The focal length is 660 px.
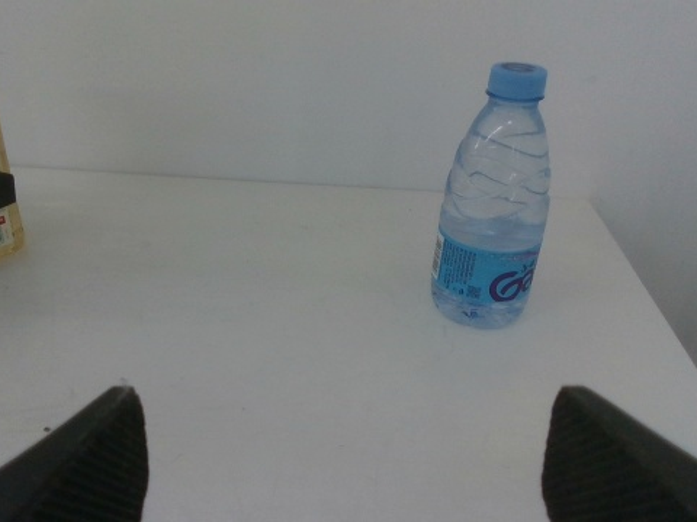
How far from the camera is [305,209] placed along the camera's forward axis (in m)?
0.585

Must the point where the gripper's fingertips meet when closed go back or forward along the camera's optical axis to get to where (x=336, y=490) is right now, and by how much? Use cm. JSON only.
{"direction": "forward", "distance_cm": 19.7}

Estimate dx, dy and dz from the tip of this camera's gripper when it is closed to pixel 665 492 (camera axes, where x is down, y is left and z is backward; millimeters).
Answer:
(-2, -39, 34)

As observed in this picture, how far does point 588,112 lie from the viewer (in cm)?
59.7

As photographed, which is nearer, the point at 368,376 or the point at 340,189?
the point at 368,376

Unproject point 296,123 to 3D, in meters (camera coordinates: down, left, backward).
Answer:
(-0.127, 0.048, -0.608)

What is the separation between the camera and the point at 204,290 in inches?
17.99

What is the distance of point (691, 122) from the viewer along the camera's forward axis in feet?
1.959

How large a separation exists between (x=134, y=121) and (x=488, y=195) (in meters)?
0.370

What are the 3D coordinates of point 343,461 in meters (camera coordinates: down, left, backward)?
(0.101, 0.003, -0.331)

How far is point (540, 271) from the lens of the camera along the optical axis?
0.515m

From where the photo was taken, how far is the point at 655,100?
1.931 feet

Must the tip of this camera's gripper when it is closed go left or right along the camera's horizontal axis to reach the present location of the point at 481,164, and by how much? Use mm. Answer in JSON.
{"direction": "right", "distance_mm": 77}

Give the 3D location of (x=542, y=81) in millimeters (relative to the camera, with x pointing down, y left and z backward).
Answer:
(-97, -105, -365)

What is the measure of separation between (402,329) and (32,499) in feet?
1.199

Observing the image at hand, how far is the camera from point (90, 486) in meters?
0.091

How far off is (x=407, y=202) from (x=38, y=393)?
0.365 metres

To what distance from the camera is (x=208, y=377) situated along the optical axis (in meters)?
0.378

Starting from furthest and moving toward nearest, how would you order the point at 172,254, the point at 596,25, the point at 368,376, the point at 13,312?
the point at 596,25
the point at 172,254
the point at 13,312
the point at 368,376

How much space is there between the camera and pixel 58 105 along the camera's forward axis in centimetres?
60.2

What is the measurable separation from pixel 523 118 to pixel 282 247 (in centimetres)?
22.0

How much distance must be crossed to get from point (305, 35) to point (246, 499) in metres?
0.400

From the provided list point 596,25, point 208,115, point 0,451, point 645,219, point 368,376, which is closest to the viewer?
point 0,451

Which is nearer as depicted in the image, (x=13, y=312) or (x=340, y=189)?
(x=13, y=312)

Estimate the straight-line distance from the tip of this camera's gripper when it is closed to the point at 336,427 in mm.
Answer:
240

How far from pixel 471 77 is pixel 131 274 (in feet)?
1.099

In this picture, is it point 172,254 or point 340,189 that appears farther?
point 340,189
